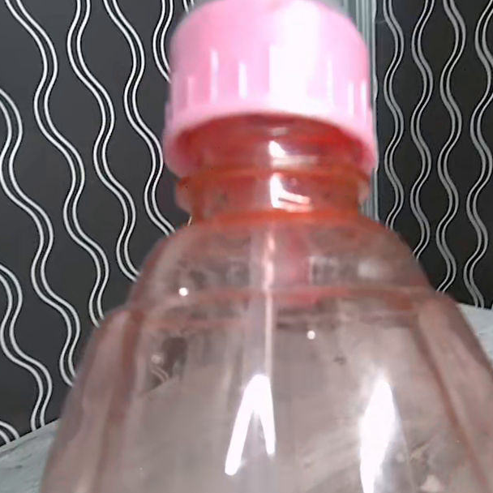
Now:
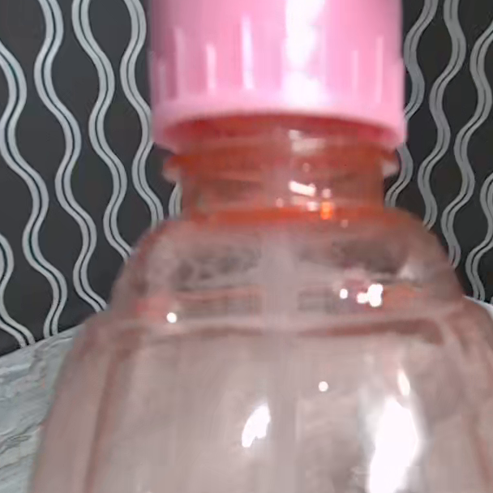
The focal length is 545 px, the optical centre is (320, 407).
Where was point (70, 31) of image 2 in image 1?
[123, 117]
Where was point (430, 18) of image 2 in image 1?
[461, 52]
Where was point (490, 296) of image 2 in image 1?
out of view
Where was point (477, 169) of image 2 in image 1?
out of view
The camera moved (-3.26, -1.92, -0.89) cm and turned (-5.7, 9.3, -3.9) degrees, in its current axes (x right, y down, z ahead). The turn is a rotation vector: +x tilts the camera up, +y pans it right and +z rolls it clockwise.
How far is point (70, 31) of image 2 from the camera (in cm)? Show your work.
In image 1: (123, 117)
Lens distortion: small, but non-square pixels can throw off triangulation
Depth ≈ 43.3 cm
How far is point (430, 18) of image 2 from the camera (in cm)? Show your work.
In image 1: (461, 52)
Lens distortion: small, but non-square pixels can throw off triangulation
Depth ≈ 57.6 cm
